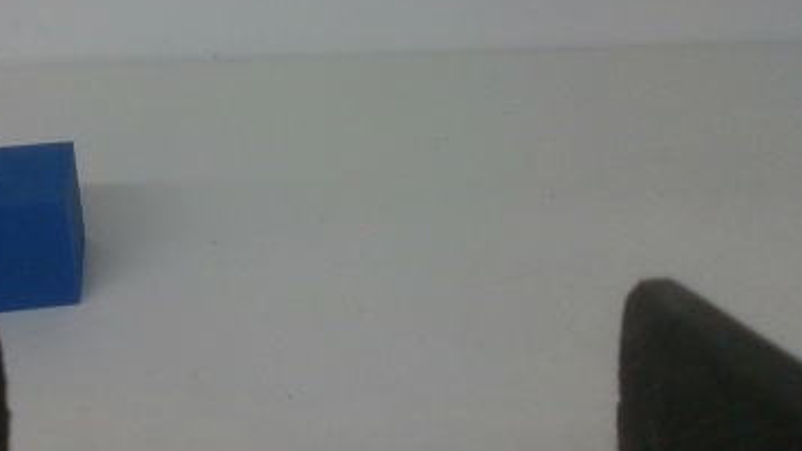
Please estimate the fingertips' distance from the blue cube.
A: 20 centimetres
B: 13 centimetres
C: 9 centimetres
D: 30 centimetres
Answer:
D
